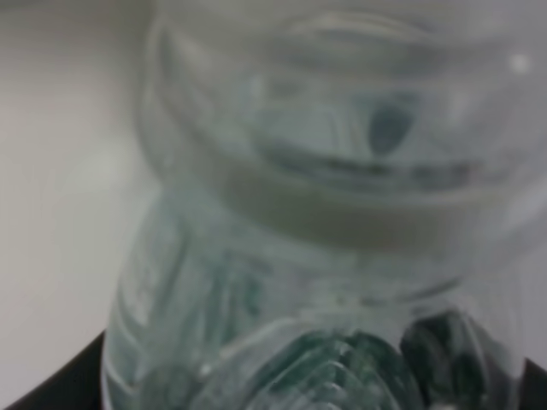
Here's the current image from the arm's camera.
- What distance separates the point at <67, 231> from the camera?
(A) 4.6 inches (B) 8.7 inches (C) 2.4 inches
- (B) 8.7 inches
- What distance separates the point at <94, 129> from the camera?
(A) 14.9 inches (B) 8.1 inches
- (B) 8.1 inches
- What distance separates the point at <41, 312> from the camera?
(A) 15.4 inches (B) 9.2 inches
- (B) 9.2 inches
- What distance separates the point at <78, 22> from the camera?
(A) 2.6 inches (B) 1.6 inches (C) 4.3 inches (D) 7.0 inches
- (D) 7.0 inches
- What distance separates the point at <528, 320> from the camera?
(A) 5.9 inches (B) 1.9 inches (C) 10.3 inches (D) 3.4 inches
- (C) 10.3 inches
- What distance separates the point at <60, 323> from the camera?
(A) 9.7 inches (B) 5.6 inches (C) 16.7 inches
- (A) 9.7 inches
